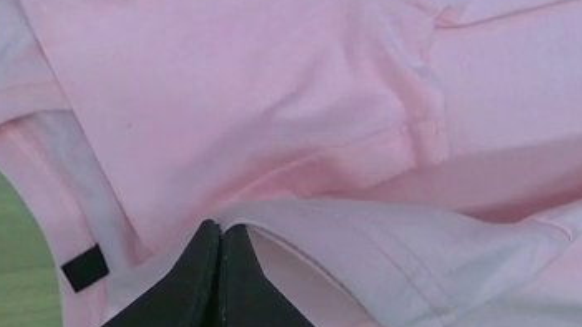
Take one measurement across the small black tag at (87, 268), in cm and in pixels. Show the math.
True size ≈ 1.9 cm
Edge pixels: (69, 279), (103, 259)
Size in pixels = √((103 − 69)² + (279 − 259)²) = 39 px
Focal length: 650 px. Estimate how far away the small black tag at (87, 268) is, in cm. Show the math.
Depth = focal length × true size / size in pixels = 650 × 1.9 / 39 = 31.7 cm
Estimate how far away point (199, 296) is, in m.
0.100
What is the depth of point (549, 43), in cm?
33.3
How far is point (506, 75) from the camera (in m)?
0.333
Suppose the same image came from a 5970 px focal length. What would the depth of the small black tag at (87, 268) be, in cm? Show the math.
Depth = focal length × true size / size in pixels = 5970 × 1.9 / 39 = 290.8 cm
